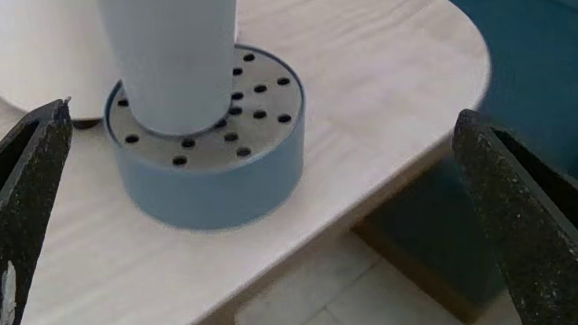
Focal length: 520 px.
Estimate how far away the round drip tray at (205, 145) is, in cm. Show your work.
Real size ≈ 11.1 cm
Endpoints: (120, 173), (304, 114)
Apparent size = √((304 - 120)² + (173 - 114)²) = 193 px
Distance from the camera = focal length · real size / apparent size = 520 · 11.1 / 193 = 29.9 cm
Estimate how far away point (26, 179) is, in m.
0.101
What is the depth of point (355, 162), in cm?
33.0
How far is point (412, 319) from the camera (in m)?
0.975
